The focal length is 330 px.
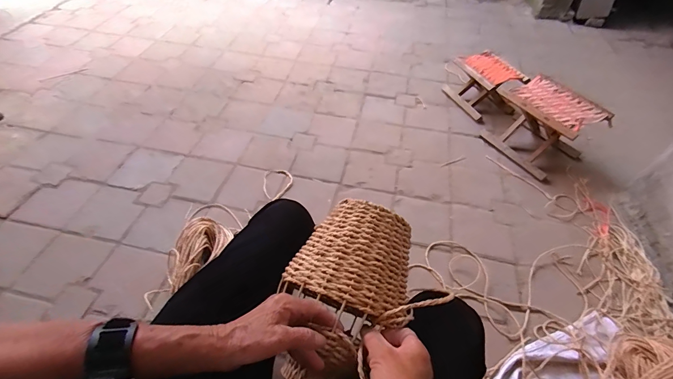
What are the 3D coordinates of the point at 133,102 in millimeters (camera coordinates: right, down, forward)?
(-960, -411, 1584)

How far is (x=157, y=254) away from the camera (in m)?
1.024

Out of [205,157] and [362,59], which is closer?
[205,157]

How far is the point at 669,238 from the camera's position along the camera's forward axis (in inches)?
40.62

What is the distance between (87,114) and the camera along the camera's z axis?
149.4cm

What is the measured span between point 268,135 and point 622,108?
6.451 ft

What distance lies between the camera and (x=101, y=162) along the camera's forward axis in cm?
128.4

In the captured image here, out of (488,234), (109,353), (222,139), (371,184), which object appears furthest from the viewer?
(222,139)

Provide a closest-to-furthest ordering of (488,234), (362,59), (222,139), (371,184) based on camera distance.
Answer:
(488,234), (371,184), (222,139), (362,59)

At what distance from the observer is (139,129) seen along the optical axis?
1.386 m

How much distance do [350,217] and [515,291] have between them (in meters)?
0.805

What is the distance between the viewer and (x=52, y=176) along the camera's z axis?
124.5 cm

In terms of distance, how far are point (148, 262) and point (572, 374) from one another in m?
1.228

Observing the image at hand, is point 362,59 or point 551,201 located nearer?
point 551,201

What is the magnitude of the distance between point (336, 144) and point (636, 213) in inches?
44.21

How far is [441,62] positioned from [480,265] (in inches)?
51.25

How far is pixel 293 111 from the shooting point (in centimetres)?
156.6

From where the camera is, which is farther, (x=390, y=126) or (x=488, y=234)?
(x=390, y=126)

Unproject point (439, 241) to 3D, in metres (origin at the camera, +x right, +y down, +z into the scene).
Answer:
(0.339, 0.171, 1.082)

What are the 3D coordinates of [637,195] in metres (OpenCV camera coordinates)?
(1.077, 0.021, 1.178)

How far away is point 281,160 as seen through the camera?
1314 mm

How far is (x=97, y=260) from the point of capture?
1.025 metres

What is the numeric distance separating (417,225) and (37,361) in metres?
0.975
